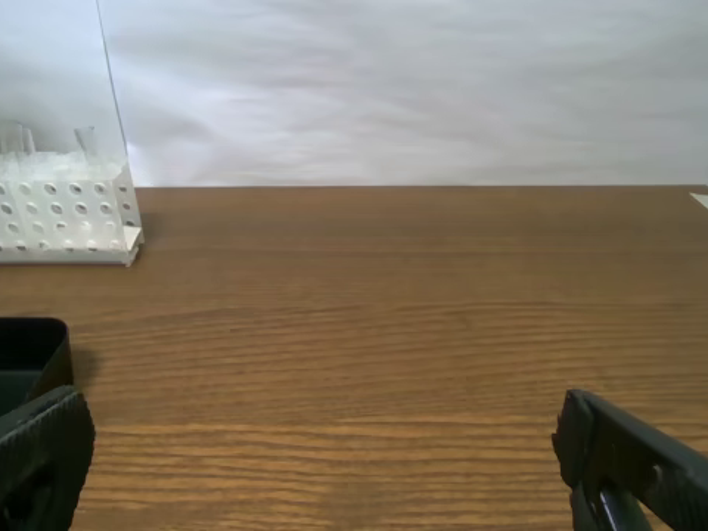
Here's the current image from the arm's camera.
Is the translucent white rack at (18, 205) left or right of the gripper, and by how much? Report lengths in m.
left: 0.289 m
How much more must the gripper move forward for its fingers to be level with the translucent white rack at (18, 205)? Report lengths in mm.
around 297 mm
